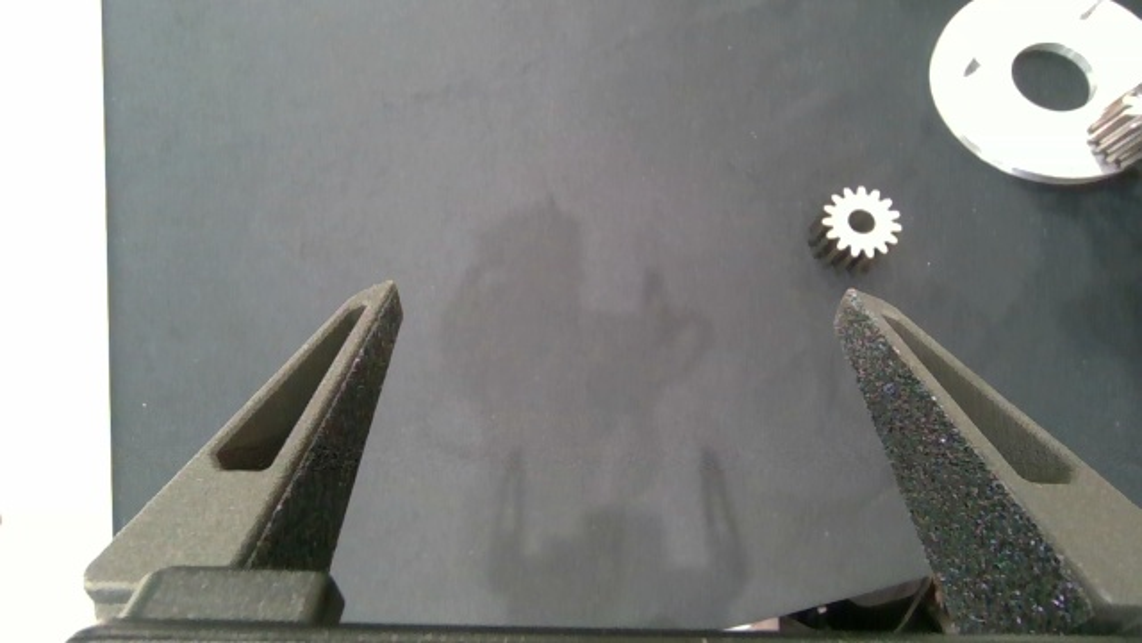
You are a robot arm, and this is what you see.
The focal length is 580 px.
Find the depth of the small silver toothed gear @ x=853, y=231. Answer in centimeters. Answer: about 31.5 cm
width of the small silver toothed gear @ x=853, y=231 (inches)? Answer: about 1.6 in
